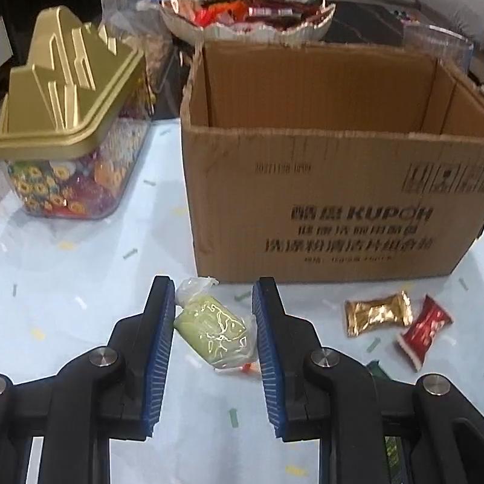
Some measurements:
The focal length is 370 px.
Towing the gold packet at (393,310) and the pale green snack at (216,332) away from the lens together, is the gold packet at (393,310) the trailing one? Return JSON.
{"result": "no"}
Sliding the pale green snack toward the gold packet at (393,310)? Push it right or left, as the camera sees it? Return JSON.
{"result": "right"}
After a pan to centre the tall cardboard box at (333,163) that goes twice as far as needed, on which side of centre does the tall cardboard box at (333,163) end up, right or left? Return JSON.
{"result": "left"}
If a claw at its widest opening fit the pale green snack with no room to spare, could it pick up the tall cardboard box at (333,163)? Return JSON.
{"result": "no"}
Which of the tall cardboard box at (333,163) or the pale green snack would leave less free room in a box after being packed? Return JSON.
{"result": "the tall cardboard box"}
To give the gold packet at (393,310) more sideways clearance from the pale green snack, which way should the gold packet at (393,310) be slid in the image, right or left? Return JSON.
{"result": "right"}
